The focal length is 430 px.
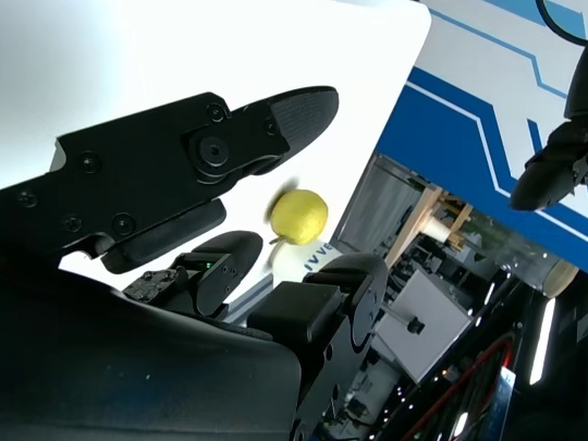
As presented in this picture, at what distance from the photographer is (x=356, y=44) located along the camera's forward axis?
1.469 feet

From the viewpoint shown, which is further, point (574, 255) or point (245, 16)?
point (574, 255)

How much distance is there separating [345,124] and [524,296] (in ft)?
18.80

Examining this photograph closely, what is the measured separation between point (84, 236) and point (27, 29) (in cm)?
15.1

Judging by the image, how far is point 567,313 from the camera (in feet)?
14.73

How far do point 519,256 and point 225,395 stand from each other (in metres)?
1.73

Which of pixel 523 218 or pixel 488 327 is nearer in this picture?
pixel 523 218

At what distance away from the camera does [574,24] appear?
90.6 cm

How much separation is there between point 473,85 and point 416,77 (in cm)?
14.1

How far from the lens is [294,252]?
0.62 metres

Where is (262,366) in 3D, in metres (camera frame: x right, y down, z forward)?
(-0.006, 0.027, 0.080)

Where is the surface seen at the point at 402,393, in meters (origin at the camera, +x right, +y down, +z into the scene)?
(1.425, 2.280, 5.561)

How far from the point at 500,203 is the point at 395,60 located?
679 millimetres

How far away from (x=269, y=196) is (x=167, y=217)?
434 millimetres

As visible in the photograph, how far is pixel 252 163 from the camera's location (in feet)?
0.31

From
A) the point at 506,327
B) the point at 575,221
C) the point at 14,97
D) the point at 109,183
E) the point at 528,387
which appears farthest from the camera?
the point at 506,327

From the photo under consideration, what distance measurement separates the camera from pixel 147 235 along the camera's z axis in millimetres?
81

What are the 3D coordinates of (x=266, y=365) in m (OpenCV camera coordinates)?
(-0.005, 0.027, 0.081)

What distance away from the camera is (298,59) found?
14.77 inches

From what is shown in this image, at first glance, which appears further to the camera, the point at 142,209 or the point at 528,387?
the point at 528,387

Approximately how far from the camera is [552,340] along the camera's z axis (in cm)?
443.0

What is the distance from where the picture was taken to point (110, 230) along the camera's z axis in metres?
0.07

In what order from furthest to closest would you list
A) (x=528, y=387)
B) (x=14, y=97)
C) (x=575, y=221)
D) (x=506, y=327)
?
(x=506, y=327) → (x=528, y=387) → (x=575, y=221) → (x=14, y=97)
